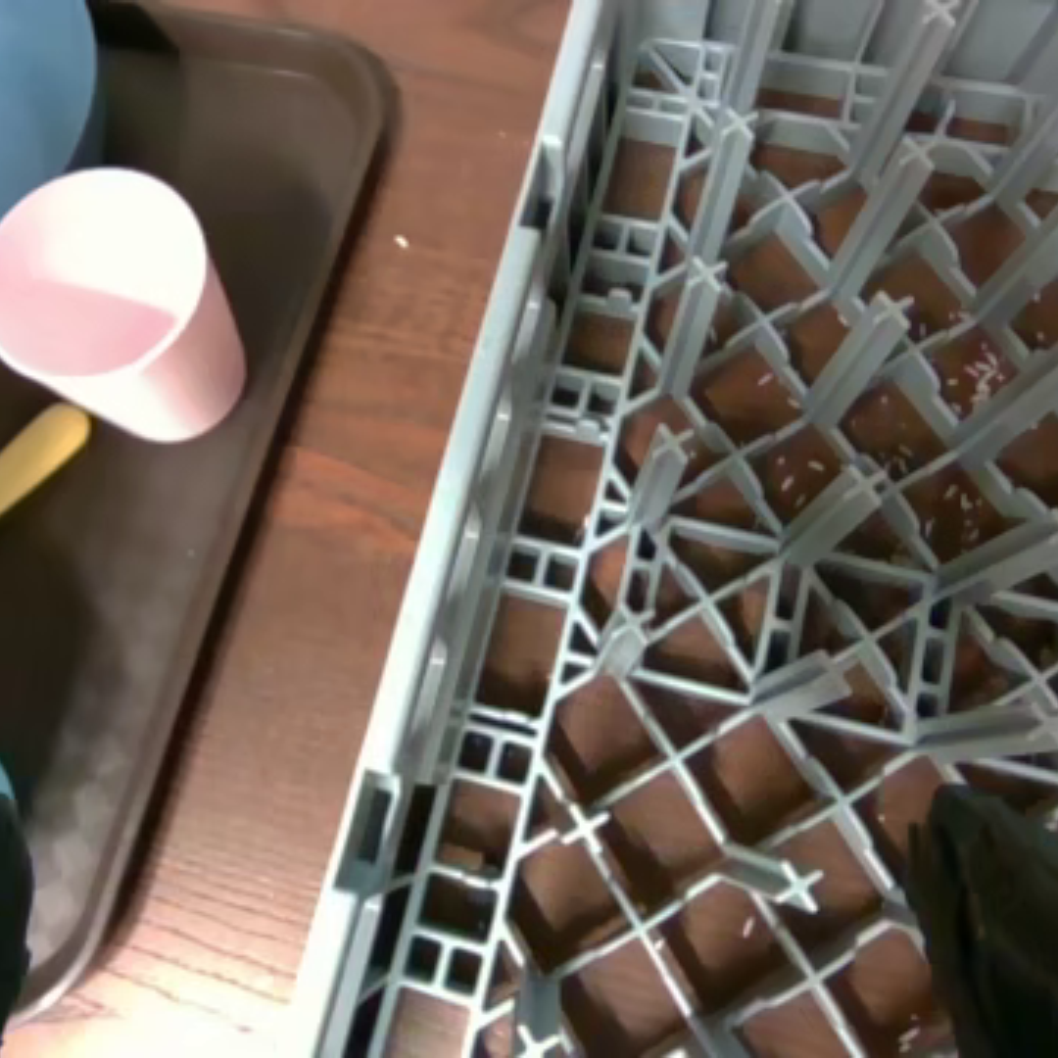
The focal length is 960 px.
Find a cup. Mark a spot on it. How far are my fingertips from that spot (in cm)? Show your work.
Where the fingertips would meet: pixel (450, 874), depth ≈ 9.5 cm
Cup: pixel (98, 298), depth ≈ 33.7 cm
Forward = object depth − fingertip depth = 33.7 − 9.5 = 24.2 cm
Right of the fingertips ≈ -12.5 cm
Down from the fingertips ≈ -11.5 cm
Distance = √(forward² + right² + down²) = √(24.2² + (-12.5)² + (-11.5)²) = 29.6 cm
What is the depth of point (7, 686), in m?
0.356
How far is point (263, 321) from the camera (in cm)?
38.8
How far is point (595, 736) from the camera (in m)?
0.325
